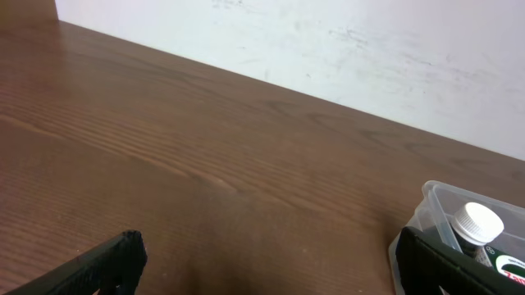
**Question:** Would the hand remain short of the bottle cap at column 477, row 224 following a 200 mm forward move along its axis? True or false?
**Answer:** False

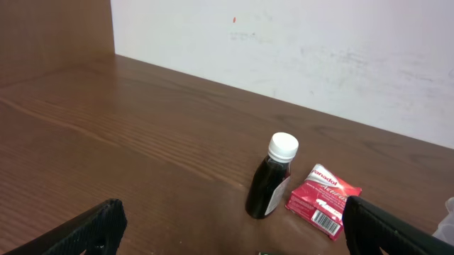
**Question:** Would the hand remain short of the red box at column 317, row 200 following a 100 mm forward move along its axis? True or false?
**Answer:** True

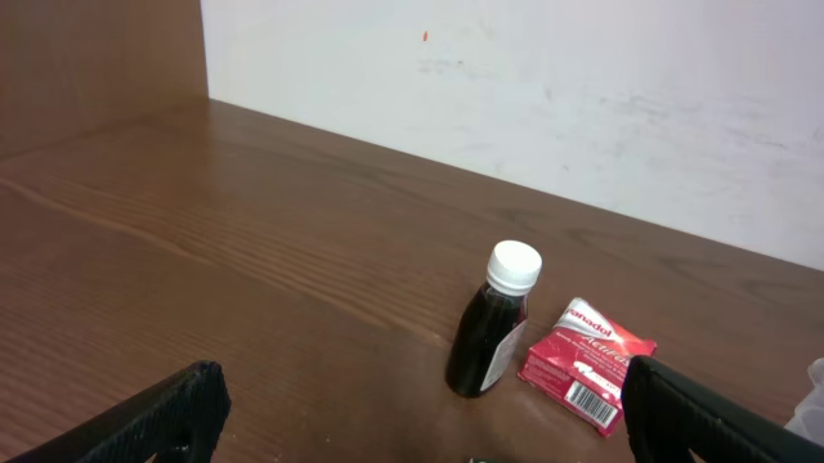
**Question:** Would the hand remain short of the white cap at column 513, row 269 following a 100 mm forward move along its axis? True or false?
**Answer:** True

